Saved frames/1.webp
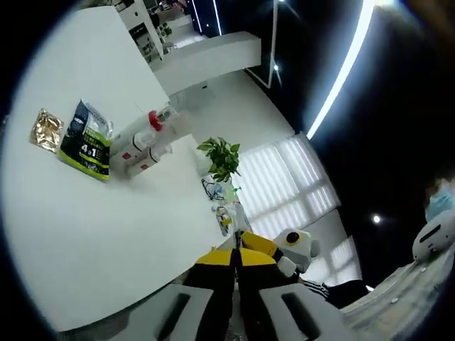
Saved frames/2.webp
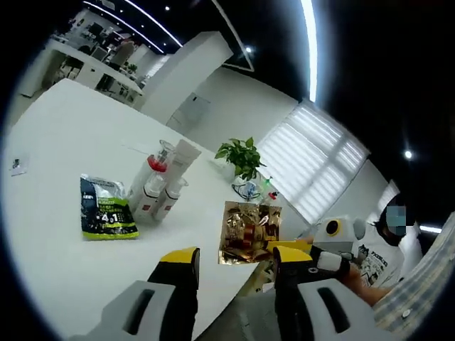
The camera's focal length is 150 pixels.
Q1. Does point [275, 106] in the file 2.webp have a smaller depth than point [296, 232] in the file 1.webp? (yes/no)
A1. no

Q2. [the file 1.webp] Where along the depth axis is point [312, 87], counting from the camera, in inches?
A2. 78.5 inches

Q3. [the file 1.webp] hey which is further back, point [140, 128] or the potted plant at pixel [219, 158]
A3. the potted plant at pixel [219, 158]

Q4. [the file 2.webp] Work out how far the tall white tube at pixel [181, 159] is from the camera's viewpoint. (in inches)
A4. 11.4 inches

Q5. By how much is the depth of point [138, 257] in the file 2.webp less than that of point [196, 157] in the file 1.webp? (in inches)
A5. 41.8 inches

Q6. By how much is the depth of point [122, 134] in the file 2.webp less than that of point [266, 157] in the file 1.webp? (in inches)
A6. 89.8 inches

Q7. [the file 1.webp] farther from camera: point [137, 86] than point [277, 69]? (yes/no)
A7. no

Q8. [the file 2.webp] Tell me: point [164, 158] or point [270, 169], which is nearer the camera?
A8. point [164, 158]

